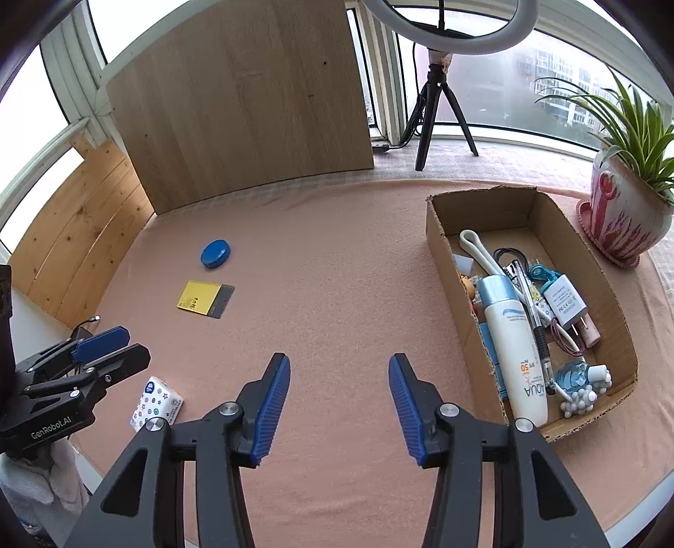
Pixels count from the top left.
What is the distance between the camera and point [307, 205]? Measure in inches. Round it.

About 15 inches.

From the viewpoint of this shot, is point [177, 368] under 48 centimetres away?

Yep.

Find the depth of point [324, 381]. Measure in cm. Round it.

About 24 centimetres.

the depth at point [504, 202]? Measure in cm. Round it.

About 26 centimetres.

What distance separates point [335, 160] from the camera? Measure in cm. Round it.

About 43 centimetres.

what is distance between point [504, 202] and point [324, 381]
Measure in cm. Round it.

About 29 centimetres.

